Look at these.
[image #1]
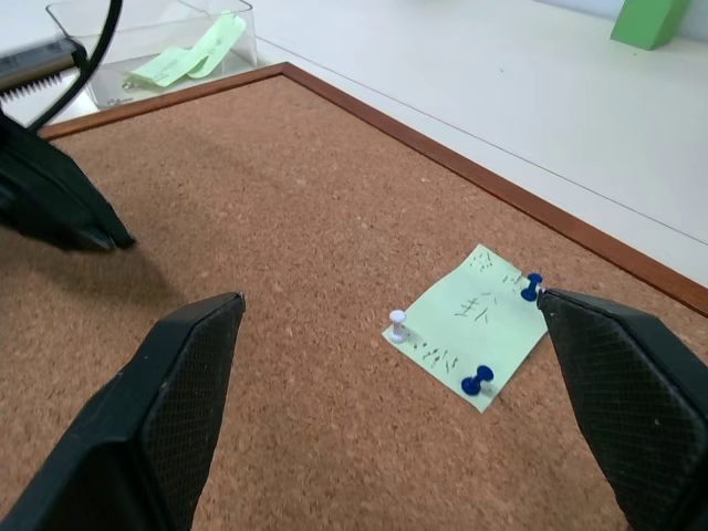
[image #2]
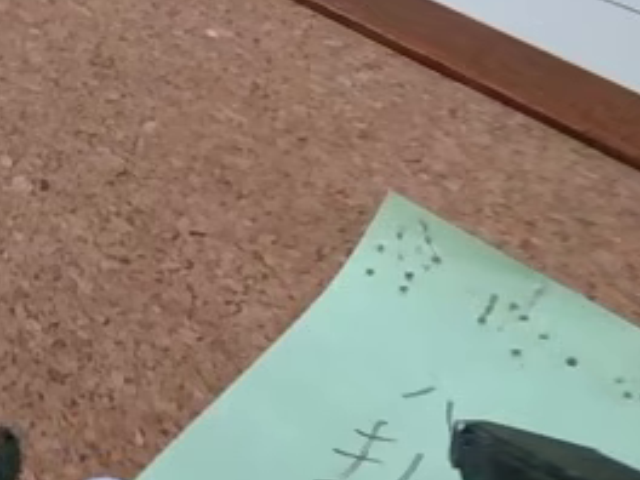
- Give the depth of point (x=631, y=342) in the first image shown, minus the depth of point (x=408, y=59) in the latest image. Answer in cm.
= -12.5
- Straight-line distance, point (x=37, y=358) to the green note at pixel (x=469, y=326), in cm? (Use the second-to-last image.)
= 17.4
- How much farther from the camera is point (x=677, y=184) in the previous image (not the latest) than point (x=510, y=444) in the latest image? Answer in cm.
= 17.5
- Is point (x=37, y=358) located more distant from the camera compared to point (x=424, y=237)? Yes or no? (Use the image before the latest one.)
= no
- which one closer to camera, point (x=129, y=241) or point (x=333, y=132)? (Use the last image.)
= point (x=129, y=241)
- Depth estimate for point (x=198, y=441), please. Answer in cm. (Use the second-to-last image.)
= 7.3
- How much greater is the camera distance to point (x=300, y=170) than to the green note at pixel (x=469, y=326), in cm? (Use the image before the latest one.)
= 8.4
